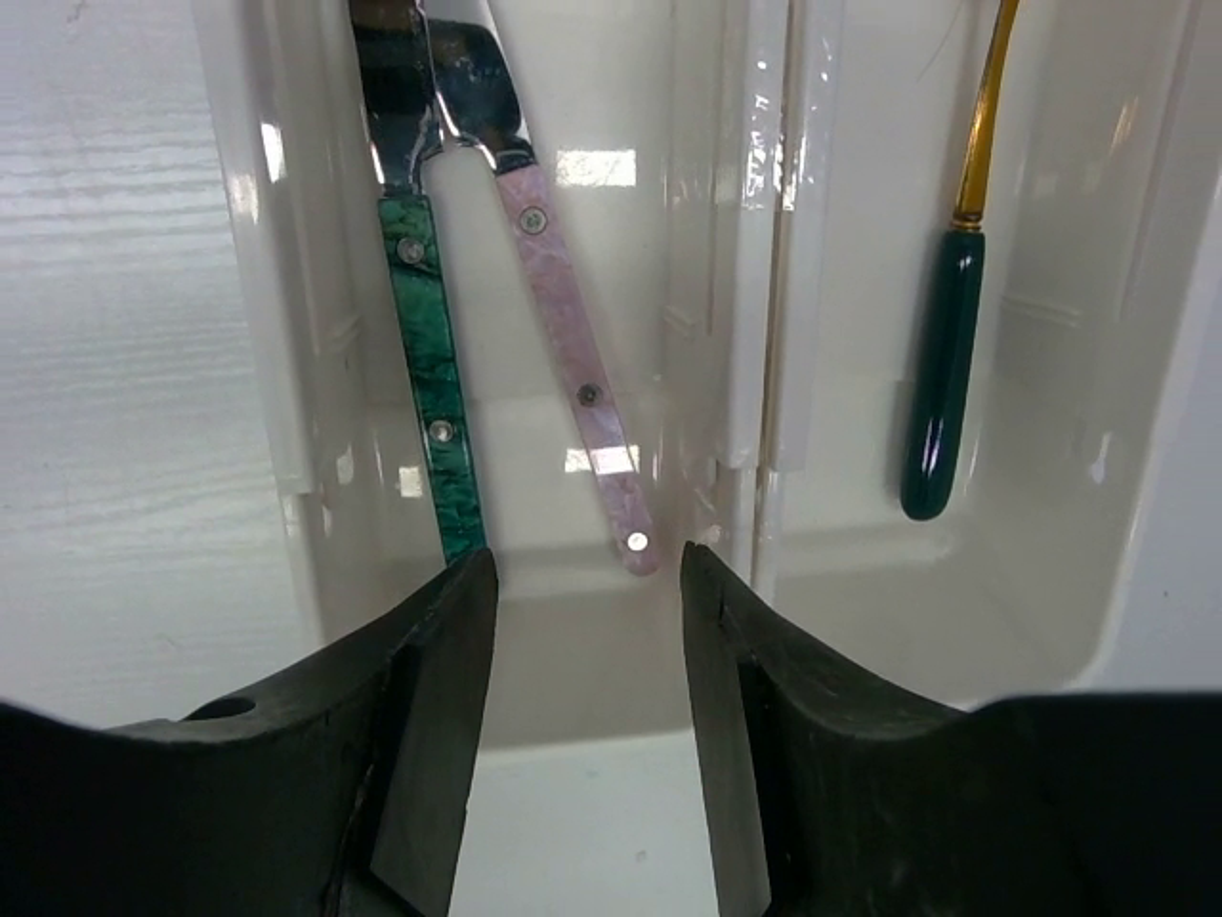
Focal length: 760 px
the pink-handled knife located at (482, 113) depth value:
17.3 centimetres
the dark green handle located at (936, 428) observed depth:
21.5 centimetres
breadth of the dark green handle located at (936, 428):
1.4 centimetres
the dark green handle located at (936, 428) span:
8.4 centimetres
